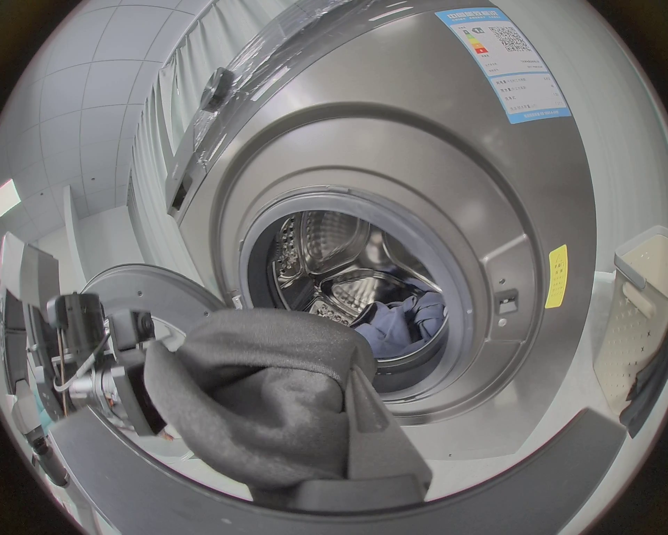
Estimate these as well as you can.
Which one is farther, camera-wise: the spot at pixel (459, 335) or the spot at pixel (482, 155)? the spot at pixel (459, 335)
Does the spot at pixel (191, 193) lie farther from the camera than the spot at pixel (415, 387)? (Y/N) Y
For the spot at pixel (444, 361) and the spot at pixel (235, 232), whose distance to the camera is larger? the spot at pixel (235, 232)
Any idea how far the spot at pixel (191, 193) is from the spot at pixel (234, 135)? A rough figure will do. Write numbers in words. fifteen centimetres
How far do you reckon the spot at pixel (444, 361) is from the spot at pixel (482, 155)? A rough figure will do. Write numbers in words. twenty centimetres
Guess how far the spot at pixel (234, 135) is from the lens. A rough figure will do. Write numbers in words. sixteen centimetres
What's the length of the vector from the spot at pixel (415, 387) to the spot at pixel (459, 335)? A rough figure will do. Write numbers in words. eleven centimetres
